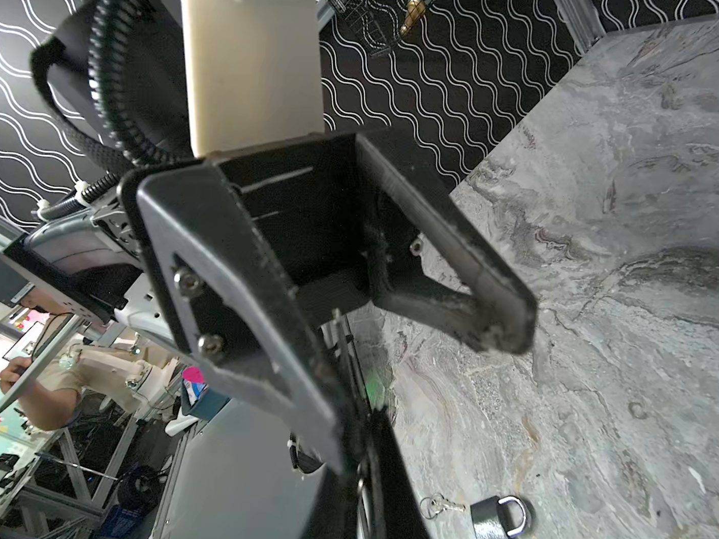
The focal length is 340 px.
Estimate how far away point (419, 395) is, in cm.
44.5
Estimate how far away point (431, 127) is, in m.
0.71
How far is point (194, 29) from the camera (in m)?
0.10
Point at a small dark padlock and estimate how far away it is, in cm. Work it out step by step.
Position in the image: (497, 531)
Edge pixels: (473, 528), (526, 510)
Size in pixels = sqrt((526 - 473)^2 + (528 - 510)^2) = 56 px
Actual size ≈ 4.8 cm
Distance = focal length * actual size / size in pixels = 340 * 4.8 / 56 = 29.1 cm
